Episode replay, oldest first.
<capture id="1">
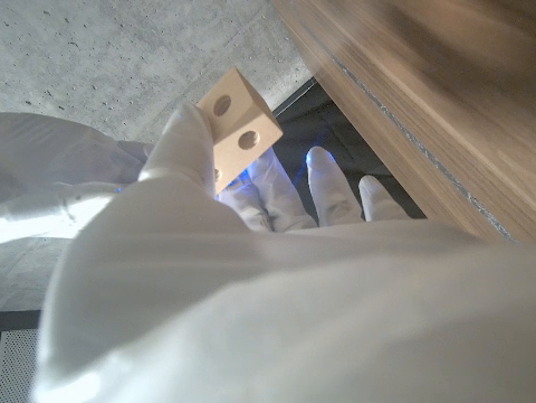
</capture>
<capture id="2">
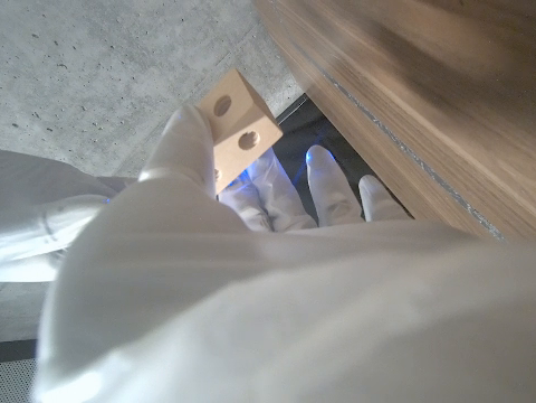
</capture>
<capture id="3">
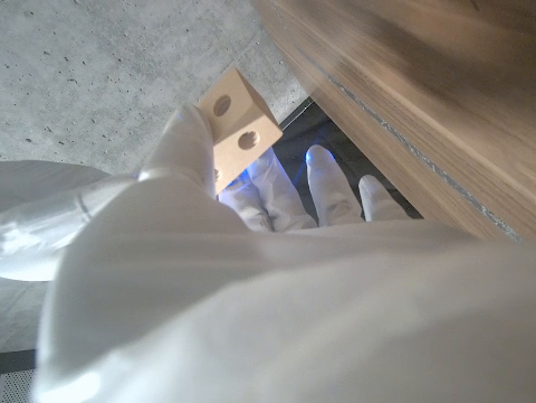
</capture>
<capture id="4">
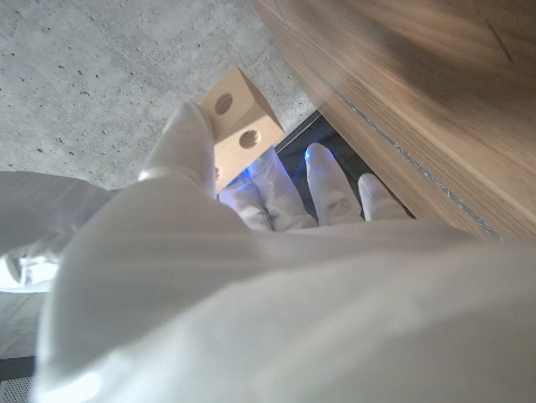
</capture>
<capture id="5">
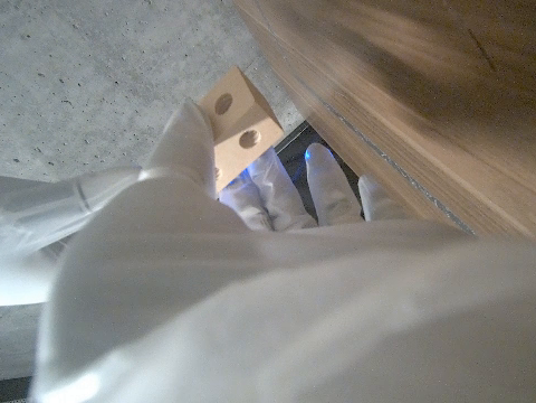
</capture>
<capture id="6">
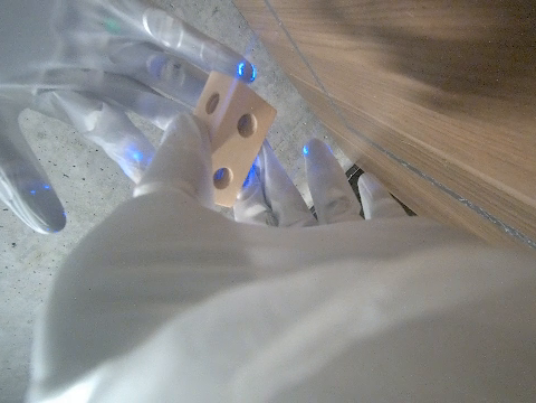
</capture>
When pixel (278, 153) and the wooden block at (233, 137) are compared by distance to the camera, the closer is the wooden block at (233, 137).
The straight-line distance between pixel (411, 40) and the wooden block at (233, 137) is 13.5 cm.
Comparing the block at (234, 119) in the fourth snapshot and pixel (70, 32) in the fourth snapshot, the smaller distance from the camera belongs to the block at (234, 119) in the fourth snapshot.
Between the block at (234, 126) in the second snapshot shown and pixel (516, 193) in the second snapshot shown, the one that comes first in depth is the block at (234, 126) in the second snapshot shown.
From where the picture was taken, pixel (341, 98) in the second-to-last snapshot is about 31.5 cm away.
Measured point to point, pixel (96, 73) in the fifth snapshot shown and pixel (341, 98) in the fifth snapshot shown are 52.6 cm apart.
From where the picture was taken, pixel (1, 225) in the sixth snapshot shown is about 61.3 cm away.
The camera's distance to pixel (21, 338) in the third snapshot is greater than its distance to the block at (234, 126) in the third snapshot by 101.0 cm.
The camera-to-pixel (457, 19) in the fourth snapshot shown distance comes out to 11.2 cm.
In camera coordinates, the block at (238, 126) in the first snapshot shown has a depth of 12.8 cm.
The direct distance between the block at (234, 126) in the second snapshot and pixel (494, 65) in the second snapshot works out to 12.3 cm.
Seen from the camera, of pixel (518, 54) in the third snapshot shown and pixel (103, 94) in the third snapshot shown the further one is pixel (103, 94) in the third snapshot shown.
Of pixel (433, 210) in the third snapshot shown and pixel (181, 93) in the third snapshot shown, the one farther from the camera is pixel (181, 93) in the third snapshot shown.
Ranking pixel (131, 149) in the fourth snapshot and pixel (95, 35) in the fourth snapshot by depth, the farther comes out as pixel (131, 149) in the fourth snapshot.
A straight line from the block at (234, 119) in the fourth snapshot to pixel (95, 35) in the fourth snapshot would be 58.0 cm long.
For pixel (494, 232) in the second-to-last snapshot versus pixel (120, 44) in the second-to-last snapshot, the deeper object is pixel (120, 44) in the second-to-last snapshot.
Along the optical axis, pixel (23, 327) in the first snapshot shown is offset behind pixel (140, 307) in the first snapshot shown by 116.1 cm.
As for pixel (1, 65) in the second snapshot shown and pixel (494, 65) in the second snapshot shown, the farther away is pixel (1, 65) in the second snapshot shown.
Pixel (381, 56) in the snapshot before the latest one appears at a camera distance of 17.1 cm.
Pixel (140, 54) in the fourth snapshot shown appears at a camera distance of 57.9 cm.
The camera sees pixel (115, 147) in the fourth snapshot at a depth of 69.7 cm.
